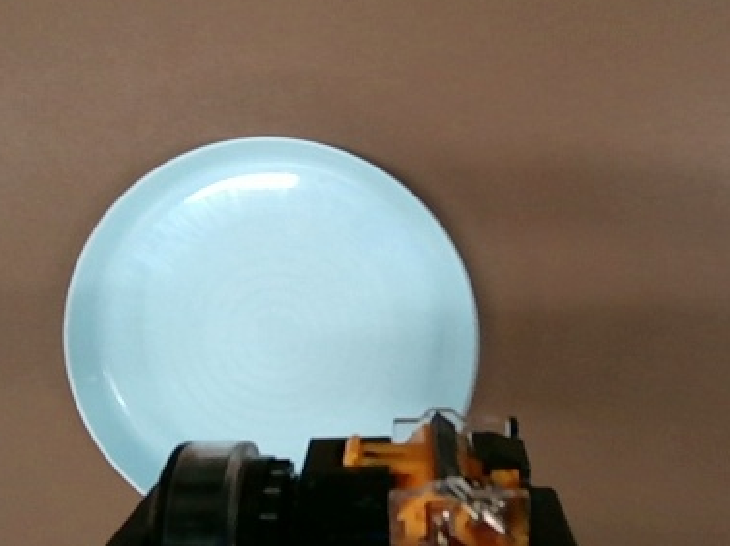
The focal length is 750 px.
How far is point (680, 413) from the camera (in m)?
0.366
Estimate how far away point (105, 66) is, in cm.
33.6
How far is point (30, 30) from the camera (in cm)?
33.3
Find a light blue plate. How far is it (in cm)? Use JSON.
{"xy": [270, 297], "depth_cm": 34.7}
